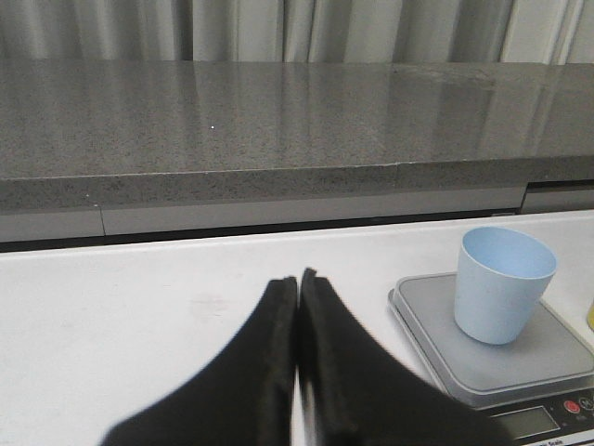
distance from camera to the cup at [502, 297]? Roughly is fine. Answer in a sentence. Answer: In camera coordinates, the cup at [502, 297] has a depth of 14 inches.
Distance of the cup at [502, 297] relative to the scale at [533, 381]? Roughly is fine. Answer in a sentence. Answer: Taking depth into account, the scale at [533, 381] and the cup at [502, 297] are 3 inches apart.
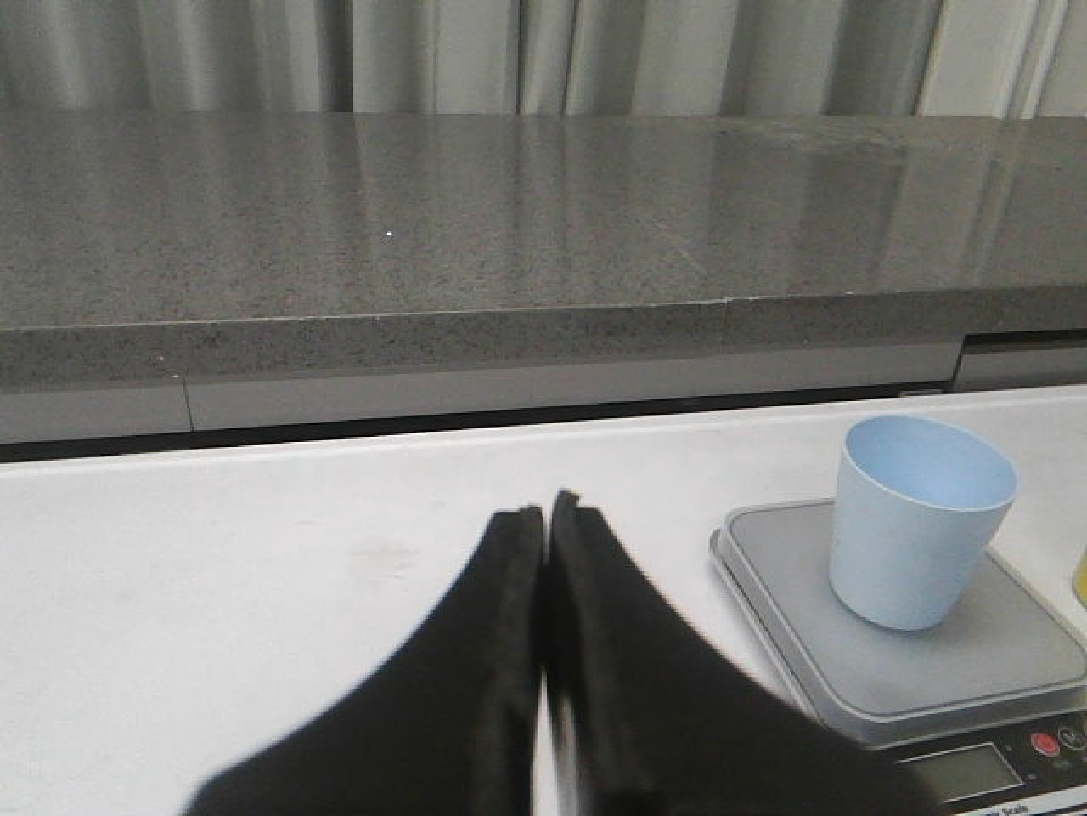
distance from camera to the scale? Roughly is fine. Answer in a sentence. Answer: In camera coordinates, the scale has a depth of 14 inches.
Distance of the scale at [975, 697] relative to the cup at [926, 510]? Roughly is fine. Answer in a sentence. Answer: Taking depth into account, the cup at [926, 510] and the scale at [975, 697] are 4 inches apart.
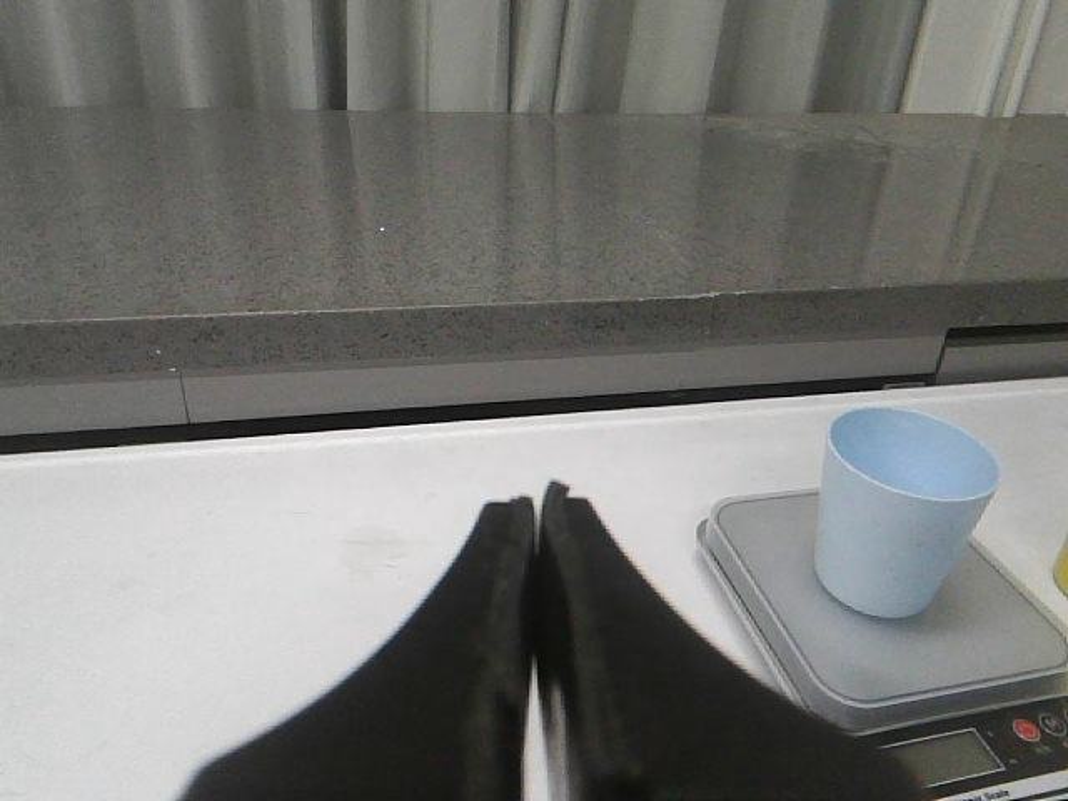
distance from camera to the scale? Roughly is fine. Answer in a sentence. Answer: In camera coordinates, the scale has a depth of 15 inches.
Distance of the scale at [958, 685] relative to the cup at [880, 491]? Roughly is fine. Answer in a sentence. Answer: Taking depth into account, the cup at [880, 491] and the scale at [958, 685] are 4 inches apart.
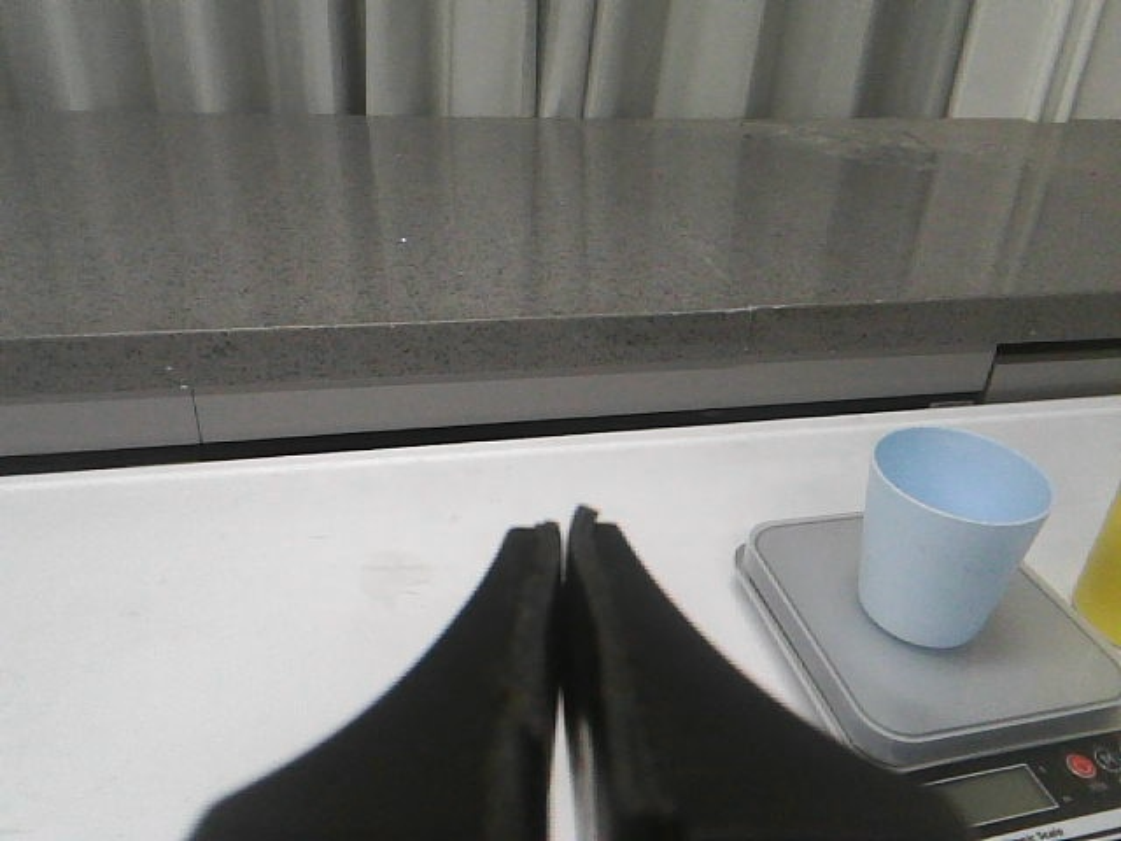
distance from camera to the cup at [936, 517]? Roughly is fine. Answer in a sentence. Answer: In camera coordinates, the cup at [936, 517] has a depth of 14 inches.
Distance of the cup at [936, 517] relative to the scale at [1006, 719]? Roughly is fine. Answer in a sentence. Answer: Taking depth into account, the scale at [1006, 719] and the cup at [936, 517] are 4 inches apart.
